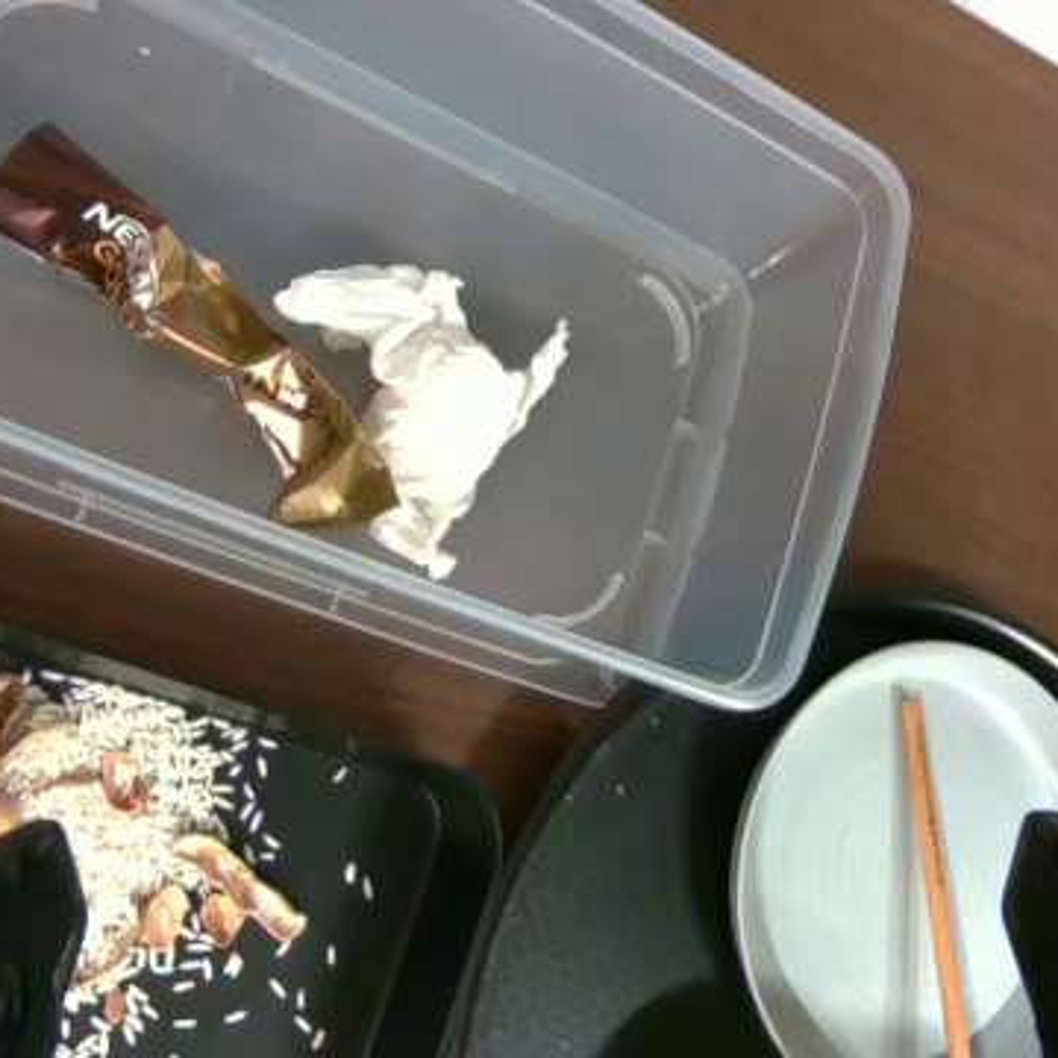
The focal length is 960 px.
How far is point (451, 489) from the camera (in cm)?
31.9
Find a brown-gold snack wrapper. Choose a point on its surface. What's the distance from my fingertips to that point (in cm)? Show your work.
Where the fingertips would meet: pixel (542, 869), depth ≈ 9.5 cm
Brown-gold snack wrapper: pixel (51, 201), depth ≈ 27.4 cm
Ahead = object depth - fingertip depth = 27.4 - 9.5 = 17.9 cm
Right of the fingertips ≈ -14.4 cm
Down from the fingertips ≈ -12.9 cm
Straight-line distance = √(ahead² + right² + down²) = √(17.9² + (-14.4)² + (-12.9)²) = 26.3 cm
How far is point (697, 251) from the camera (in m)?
0.385
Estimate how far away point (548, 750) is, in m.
0.349
